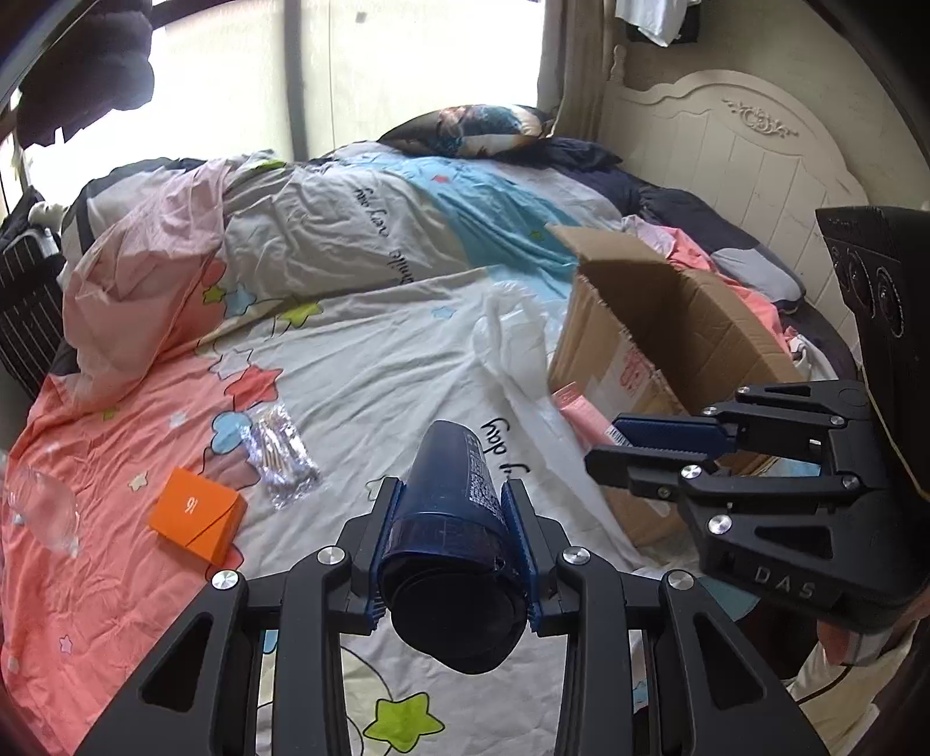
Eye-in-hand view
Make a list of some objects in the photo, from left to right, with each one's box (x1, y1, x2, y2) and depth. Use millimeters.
orange box: [149, 468, 246, 566]; 271 mm
pillow: [378, 105, 551, 157]; 658 mm
white plastic bag: [472, 282, 652, 570]; 401 mm
cardboard box: [549, 226, 801, 546]; 425 mm

